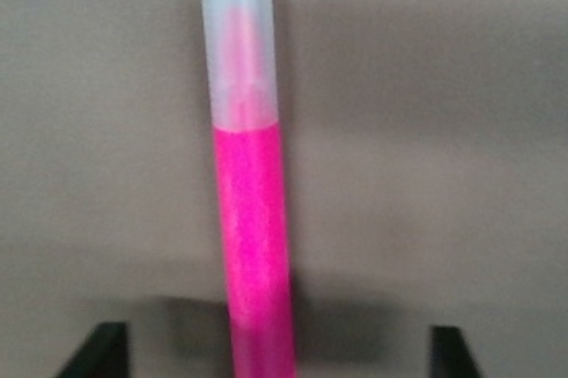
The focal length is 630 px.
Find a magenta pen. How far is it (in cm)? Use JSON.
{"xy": [249, 266], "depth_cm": 14.1}
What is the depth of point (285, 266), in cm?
14.6
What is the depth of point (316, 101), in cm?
14.4
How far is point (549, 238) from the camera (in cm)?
15.2
